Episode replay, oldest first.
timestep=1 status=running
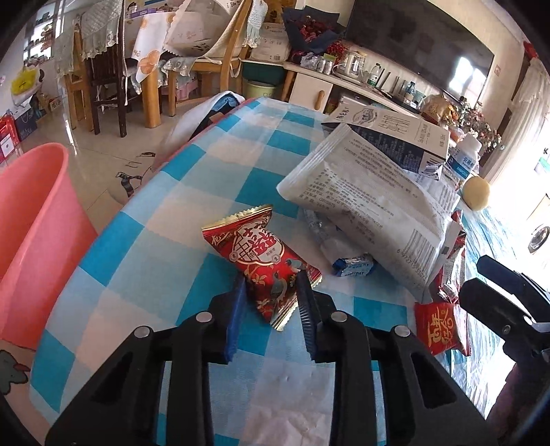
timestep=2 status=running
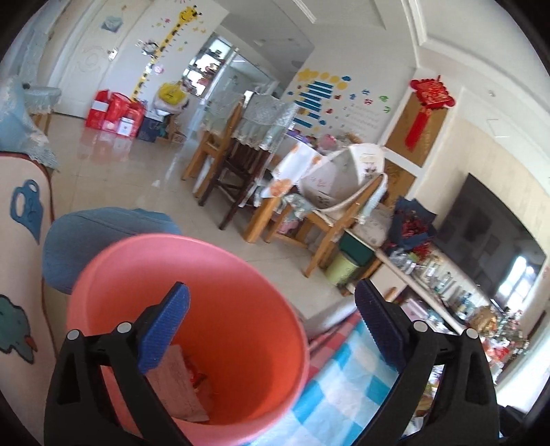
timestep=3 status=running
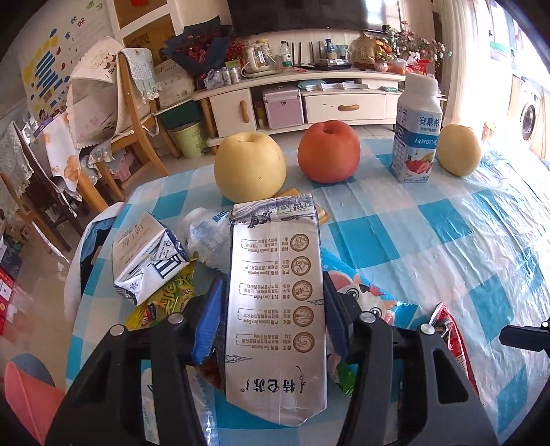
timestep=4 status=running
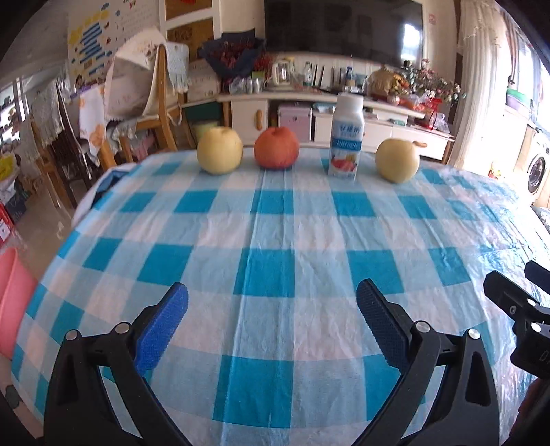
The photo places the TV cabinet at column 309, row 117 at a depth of 118.3 cm.
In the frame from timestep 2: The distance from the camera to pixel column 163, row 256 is 21.7 cm.
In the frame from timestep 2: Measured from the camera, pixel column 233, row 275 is 25.5 cm away.
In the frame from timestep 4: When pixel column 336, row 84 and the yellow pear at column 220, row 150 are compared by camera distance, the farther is pixel column 336, row 84.
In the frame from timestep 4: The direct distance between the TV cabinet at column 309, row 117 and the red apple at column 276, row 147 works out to 105.8 cm.
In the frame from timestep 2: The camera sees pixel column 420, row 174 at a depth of 142.5 cm.
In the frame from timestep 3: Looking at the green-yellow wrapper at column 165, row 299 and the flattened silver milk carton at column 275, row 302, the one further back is the green-yellow wrapper.
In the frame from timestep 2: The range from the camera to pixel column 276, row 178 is 125.7 cm.
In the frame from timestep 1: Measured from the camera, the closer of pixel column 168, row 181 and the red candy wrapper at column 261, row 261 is the red candy wrapper at column 261, row 261.
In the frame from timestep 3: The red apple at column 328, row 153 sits 20.5 cm from the camera.
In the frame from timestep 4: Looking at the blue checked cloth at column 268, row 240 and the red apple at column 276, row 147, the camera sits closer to the blue checked cloth.
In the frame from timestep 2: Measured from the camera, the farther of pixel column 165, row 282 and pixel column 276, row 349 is pixel column 165, row 282.
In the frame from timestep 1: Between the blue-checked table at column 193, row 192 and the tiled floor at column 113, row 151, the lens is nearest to the blue-checked table.
